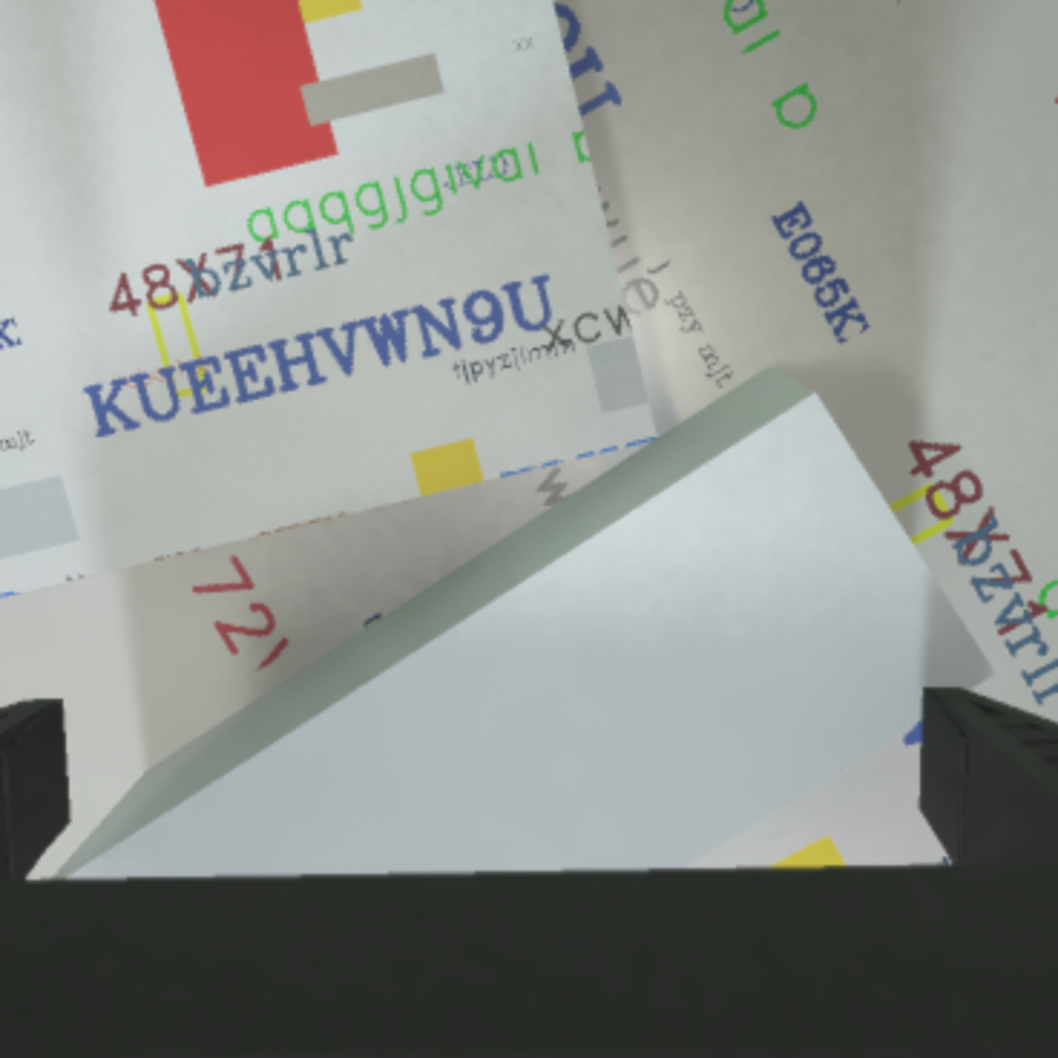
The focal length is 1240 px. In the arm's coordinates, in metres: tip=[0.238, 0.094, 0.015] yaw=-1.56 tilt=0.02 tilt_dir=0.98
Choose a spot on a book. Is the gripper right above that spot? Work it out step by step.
Book: pixel (119, 145)
Spot straight below the gripper: (498, 750)
Error right in the image ≈ -0.058 m
Error up in the image ≈ 0.081 m
Image right, in the arm's axes = (cos(yaw), sin(yaw)) = (cos(-1.56), sin(-1.56)) = (0.011, -1.000)
Image up, in the arm's axes = (-sin(yaw), cos(yaw)) = (1.000, 0.011)
Move = error right · image right + error up · image up = -0.058 · (0.011, -1.000) + 0.081 · (1.000, 0.011) = (0.080, 0.059) m
New position = tip + move = (0.238, 0.094) + (0.080, 0.059) = (0.318, 0.153) m
Length of the move = √(0.080² + 0.059²) = 0.099 m
Lined up (within 0.02 m)? 0.099 ≥ 0.02, so no
